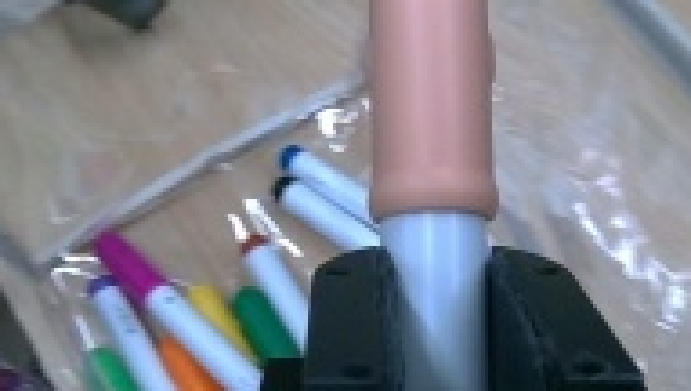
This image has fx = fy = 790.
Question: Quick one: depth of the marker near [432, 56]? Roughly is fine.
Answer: around 0.11 meters

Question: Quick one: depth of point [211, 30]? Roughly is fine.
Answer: around 0.44 meters

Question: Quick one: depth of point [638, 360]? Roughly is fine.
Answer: around 0.34 meters

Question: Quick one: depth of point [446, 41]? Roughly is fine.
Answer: around 0.11 meters

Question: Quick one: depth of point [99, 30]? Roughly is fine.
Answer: around 0.45 meters

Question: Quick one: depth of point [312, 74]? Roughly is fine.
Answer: around 0.43 meters

